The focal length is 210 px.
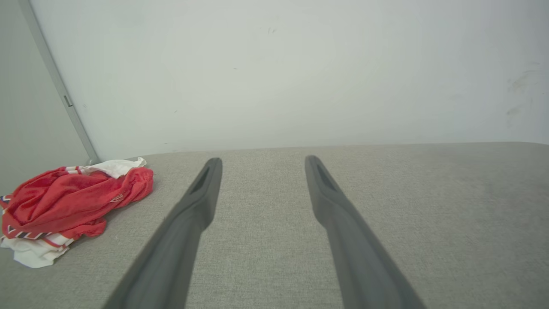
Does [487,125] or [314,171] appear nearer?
[314,171]

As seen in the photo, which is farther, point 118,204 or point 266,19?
point 266,19

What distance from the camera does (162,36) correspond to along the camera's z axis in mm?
566

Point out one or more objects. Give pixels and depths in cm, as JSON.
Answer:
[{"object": "shirt", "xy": [73, 201], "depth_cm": 25.4}]

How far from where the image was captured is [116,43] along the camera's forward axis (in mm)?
577

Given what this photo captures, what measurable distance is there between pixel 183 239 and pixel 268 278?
17.8 cm

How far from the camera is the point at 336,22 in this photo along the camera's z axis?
1.769 feet

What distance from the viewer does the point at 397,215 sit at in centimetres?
27.2

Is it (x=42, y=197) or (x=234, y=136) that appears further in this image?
(x=234, y=136)

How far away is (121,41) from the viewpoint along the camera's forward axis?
575mm

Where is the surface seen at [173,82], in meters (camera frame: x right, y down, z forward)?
(-0.299, -0.197, 0.621)

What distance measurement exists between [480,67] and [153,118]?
100.0 centimetres

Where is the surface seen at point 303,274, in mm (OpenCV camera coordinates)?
(30, 130, 212)

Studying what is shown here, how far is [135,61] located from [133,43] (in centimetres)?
5.0

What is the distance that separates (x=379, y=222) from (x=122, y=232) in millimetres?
337

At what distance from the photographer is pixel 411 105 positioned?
0.63 meters

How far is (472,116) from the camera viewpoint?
0.63 meters

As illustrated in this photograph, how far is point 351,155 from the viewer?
0.43m
